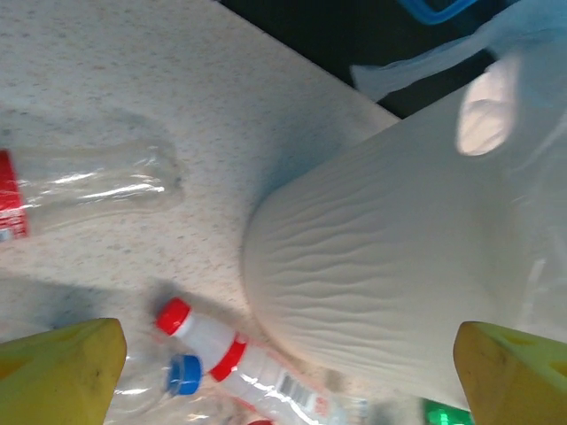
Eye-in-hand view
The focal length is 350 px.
To bring the red cap near (172, 316) to the barcode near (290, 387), is the motion to the right or to the left in the image?
(A) right (B) left
(A)
On screen, must the red cap near (172, 316) move down or up to reach the barcode?
(A) up (B) down
(B)
From the white bottle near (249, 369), is the gripper toward the right or left edge of the image?
(A) left (B) right
(B)
To avoid the white bottle, does the gripper need to move down or up in the image?
(A) up (B) down
(A)
